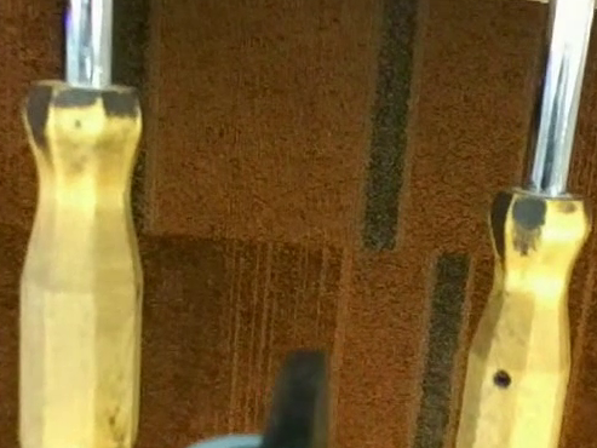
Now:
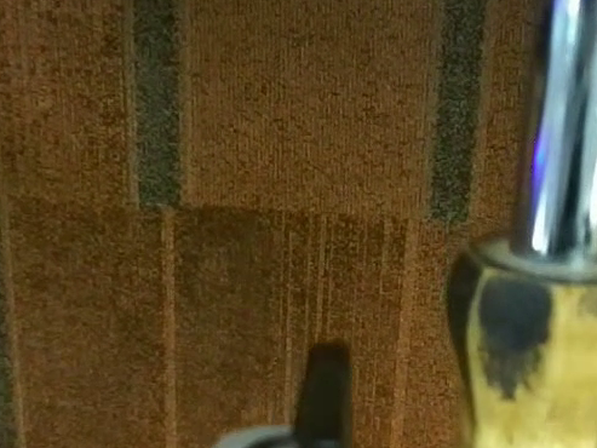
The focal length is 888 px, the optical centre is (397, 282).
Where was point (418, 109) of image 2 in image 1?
[354, 153]
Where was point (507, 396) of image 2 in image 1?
[524, 253]
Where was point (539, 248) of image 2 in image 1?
[536, 182]
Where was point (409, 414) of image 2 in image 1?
[341, 422]
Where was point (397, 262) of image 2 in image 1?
[333, 285]
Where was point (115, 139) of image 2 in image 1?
hidden
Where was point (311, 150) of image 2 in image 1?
[261, 187]
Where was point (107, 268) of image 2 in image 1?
hidden
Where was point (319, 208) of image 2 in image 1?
[266, 237]
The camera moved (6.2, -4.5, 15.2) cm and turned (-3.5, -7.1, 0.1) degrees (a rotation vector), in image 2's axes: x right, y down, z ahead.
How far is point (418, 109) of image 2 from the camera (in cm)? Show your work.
Match in image 1: (354, 153)
Lens distortion: small
With the camera's turn undone = (354, 153) rotated by (3.5, 7.1, -0.1) degrees = (464, 97)
Parallax in x = 464 - 418 = 46 px
Pixels from centre = 464 - 397 = 67 px
Depth = (focal length · move right - pixels from centre · move ahead) / parallax = (888 · 6.2 - 67 · 15.2) / 46 = (5505.6 - 1018.4) / 46 = 4487.2 / 46 = 97.5 cm
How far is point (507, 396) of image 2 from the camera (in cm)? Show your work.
Match in image 1: (524, 253)
Lens distortion: small
With the camera's turn undone = (524, 253) rotated by (3.5, 7.1, -0.1) degrees = (640, 197)
Parallax in y = 197 - 396 = -199 px
Pixels from centre = 197 - 282 = -85 px
Depth = (focal length · move down - pixels from centre · move ahead) / parallax = (888 · (-4.5) - (-85) · 15.2) / (-199) = (-3996 - (-1292)) / (-199) = -2704 / (-199) = 13.6 cm
